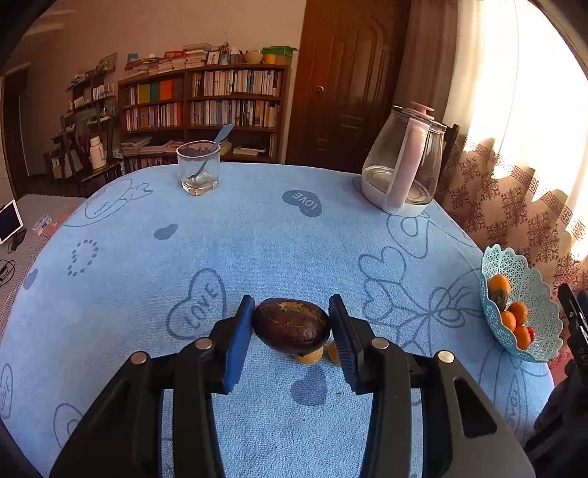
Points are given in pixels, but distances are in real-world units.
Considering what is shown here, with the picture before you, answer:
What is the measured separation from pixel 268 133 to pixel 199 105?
0.657m

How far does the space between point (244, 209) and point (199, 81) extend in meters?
1.771

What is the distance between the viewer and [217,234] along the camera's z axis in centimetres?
27.6

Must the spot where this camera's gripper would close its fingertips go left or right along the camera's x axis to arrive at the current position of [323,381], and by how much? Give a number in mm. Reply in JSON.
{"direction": "right", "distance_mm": 27}

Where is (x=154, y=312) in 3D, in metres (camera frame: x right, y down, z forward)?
(-0.132, 0.068, 0.181)

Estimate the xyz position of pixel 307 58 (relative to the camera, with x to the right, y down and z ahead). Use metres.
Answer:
(0.122, -1.473, 1.367)

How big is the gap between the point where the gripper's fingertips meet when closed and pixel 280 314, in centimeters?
2.8

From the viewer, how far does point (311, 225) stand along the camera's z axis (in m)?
0.314

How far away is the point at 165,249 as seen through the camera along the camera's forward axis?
24.1cm

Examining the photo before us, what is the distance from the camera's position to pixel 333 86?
1512 mm

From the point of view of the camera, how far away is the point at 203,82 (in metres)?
1.388

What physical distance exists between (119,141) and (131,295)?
2.418m

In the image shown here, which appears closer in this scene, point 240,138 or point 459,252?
point 459,252

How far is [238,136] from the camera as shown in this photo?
173.6cm

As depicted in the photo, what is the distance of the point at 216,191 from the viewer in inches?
14.12

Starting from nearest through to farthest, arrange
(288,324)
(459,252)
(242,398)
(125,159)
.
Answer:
(288,324) → (242,398) → (459,252) → (125,159)

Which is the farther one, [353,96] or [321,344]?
[353,96]

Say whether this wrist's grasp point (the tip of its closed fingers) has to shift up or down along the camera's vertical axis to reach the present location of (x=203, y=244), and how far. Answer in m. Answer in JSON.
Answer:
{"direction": "up", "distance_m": 0.032}

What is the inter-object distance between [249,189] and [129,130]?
220.1 centimetres

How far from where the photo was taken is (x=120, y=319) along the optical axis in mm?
164

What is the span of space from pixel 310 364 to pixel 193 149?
360 mm

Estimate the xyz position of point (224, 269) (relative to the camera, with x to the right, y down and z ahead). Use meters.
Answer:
(-0.073, 0.029, 0.235)

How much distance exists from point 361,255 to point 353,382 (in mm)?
225

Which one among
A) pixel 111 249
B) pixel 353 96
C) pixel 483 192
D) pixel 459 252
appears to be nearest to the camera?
pixel 111 249

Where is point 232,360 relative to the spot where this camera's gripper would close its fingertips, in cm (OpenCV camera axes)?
(-2.0, 0.6, -6.2)

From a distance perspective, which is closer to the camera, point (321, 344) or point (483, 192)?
point (321, 344)

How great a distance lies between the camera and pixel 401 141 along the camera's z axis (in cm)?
33.5
